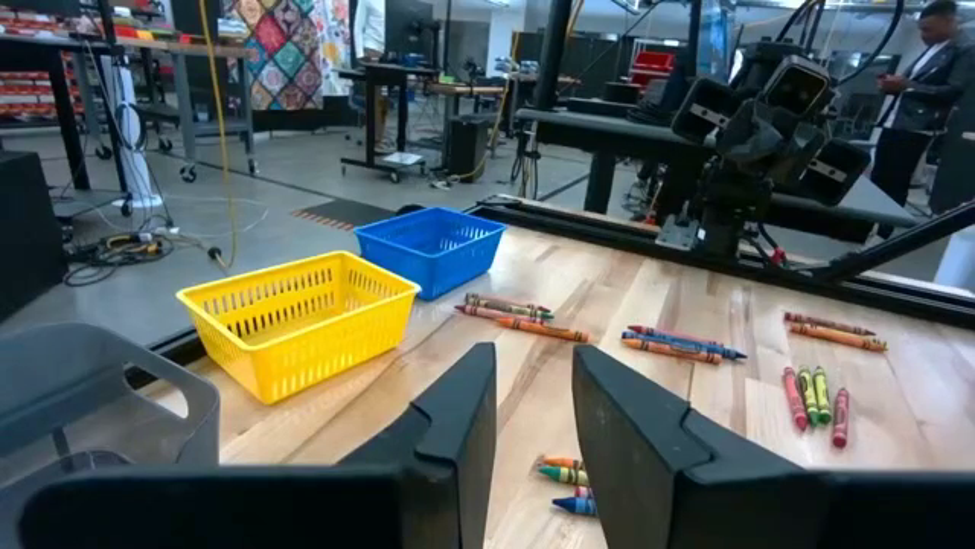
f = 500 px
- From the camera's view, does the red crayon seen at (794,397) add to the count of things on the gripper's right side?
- Yes
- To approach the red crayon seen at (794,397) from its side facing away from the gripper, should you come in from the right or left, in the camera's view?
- Right
